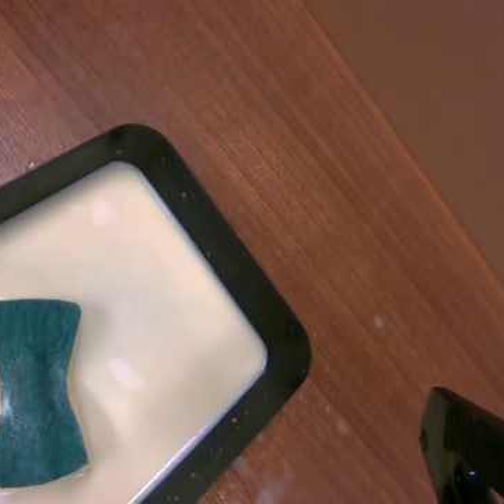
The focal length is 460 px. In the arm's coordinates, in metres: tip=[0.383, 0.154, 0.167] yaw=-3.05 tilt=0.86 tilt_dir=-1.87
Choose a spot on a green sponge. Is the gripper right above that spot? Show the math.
Green sponge: pixel (37, 448)
Going straight down, the gripper lands at: (70, 408)
Gap right in the image ≈ -0.015 m
Gap up in the image ≈ -0.018 m
Image right, in the arm's axes = (cos(yaw), sin(yaw)) = (cos(-3.05), sin(-3.05)) = (-0.996, -0.091)
Image up, in the arm's axes = (-sin(yaw), cos(yaw)) = (0.091, -0.996)
Move = gap right × image right + gap up × image up = -0.015 × (-0.996, -0.091) + (-0.018) × (0.091, -0.996) = (0.013, 0.019) m
Goal = tip + move = (0.383, 0.154) + (0.013, 0.019) = (0.396, 0.173) m
Distance to move = √(0.013² + 0.019²) = 0.023 m
Lined up (within 0.02 m)? 0.023 ≥ 0.02, so no
